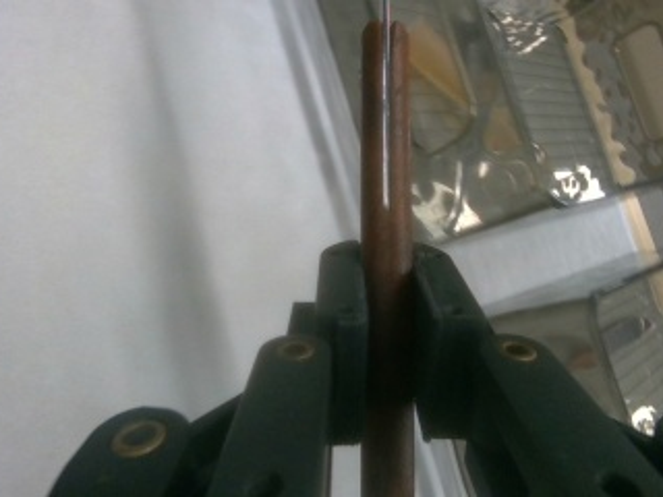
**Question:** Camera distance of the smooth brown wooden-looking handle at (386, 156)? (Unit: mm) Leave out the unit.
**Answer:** 92

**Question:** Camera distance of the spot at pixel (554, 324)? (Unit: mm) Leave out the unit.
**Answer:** 146

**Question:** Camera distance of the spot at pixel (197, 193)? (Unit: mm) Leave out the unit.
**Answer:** 157

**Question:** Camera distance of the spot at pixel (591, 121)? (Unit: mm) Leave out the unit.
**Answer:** 350

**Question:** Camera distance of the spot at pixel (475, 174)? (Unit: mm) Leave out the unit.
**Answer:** 157

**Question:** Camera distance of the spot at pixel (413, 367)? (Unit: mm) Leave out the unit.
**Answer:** 85

